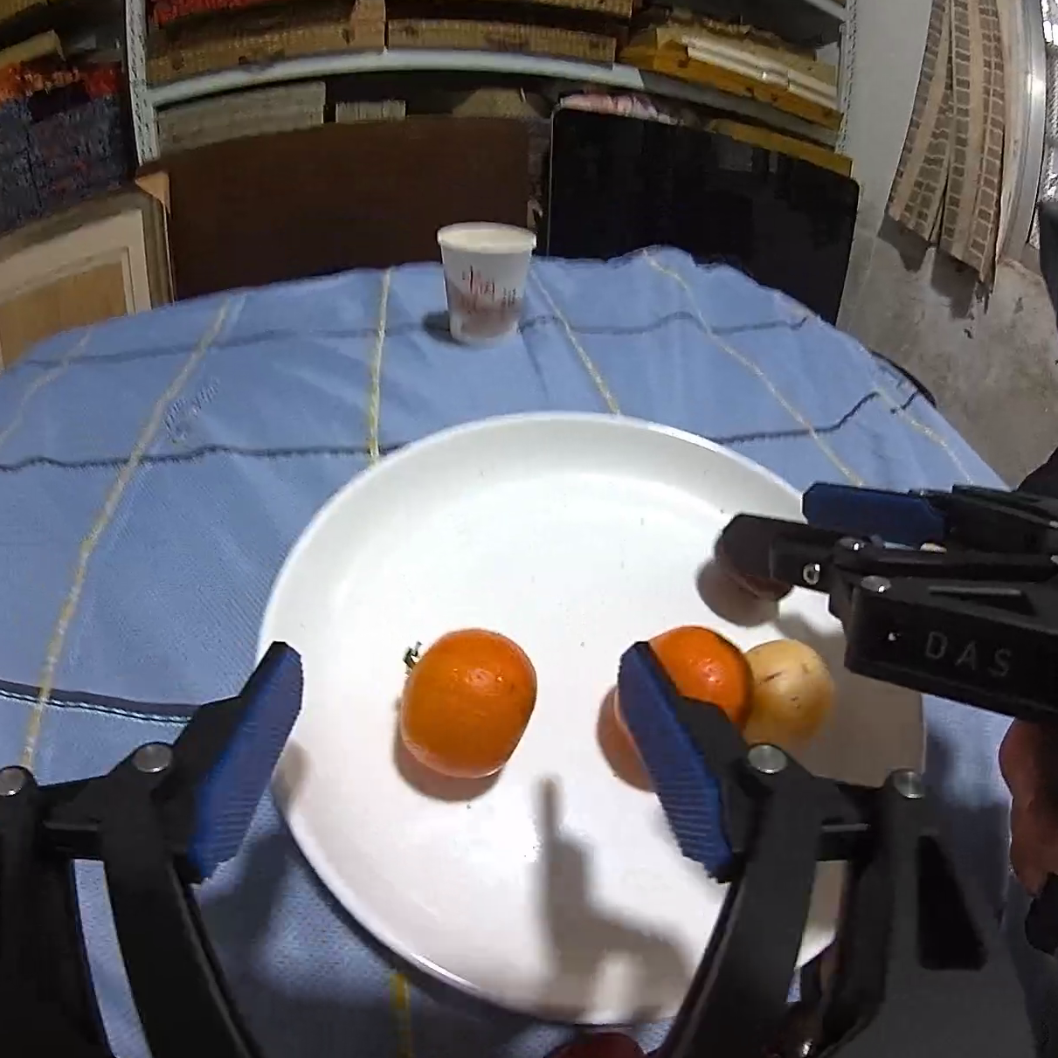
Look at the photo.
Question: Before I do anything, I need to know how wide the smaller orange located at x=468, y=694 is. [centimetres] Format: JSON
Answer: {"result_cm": 4}

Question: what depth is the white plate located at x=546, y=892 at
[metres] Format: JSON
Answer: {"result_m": 0.13}

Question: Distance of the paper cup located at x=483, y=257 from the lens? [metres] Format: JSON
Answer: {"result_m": 0.34}

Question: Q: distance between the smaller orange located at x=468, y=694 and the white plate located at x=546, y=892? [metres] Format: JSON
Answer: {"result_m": 0.07}

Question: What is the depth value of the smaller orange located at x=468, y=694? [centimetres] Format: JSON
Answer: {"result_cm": 14}

